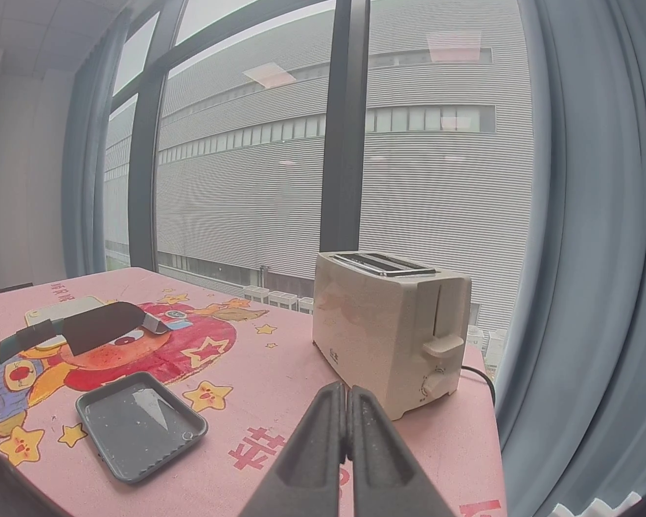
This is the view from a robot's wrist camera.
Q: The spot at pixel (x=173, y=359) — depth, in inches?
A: Approx. 14 inches.
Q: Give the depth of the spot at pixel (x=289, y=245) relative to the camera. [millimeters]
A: Approx. 1037 millimeters.
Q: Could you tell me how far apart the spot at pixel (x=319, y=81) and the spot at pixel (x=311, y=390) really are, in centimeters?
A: Approx. 104 centimeters.
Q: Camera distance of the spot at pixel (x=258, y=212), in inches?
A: Approx. 43 inches.
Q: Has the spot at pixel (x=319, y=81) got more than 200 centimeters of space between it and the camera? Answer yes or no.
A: No.
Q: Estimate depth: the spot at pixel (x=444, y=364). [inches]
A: Approx. 10 inches.
